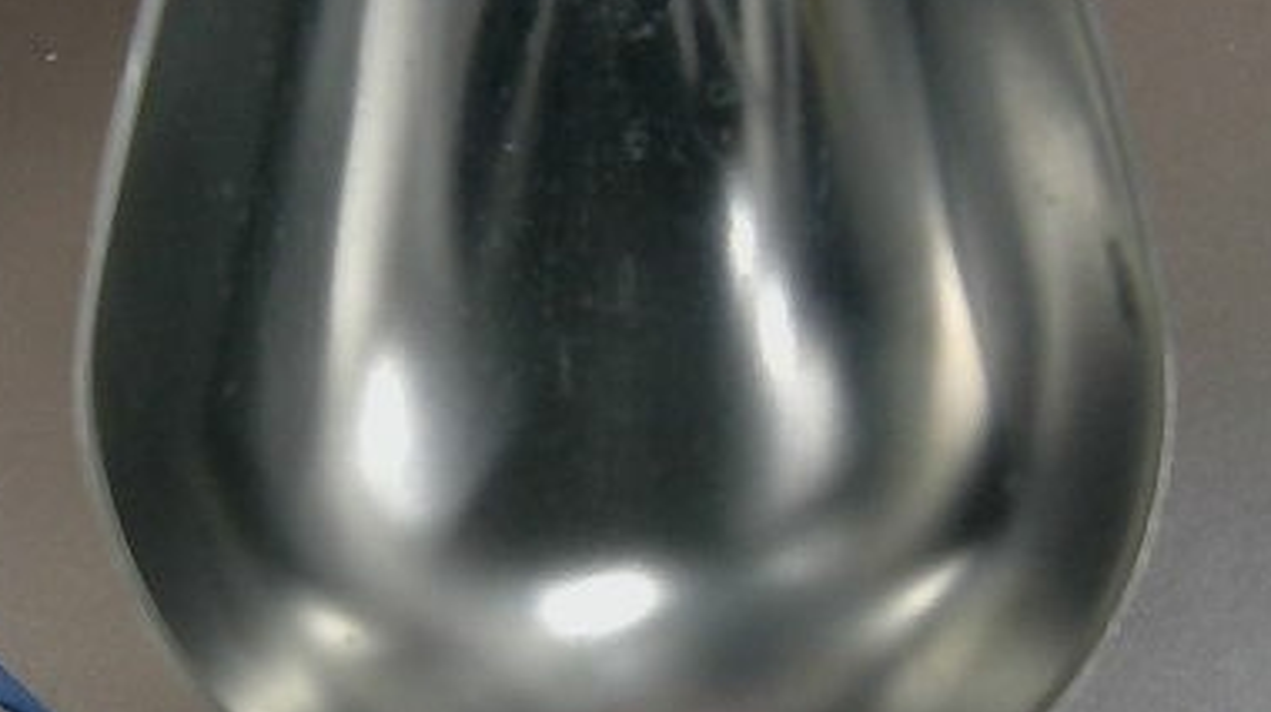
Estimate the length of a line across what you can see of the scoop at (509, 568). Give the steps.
Real size ≈ 9.1 cm
Edge pixels: (135, 568), (1132, 568)
Apparent size = 1132 - 135 = 997 px
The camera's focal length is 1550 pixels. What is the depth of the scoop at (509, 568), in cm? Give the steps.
Distance = focal length * real size / apparent size = 1550 * 9.1 / 997 = 14.1 cm
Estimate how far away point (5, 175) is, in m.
0.29
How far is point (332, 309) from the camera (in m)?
0.14
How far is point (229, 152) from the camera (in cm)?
13.9
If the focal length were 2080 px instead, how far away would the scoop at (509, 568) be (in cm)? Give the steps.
Distance = focal length * real size / apparent size = 2080 * 9.1 / 997 = 19.0 cm
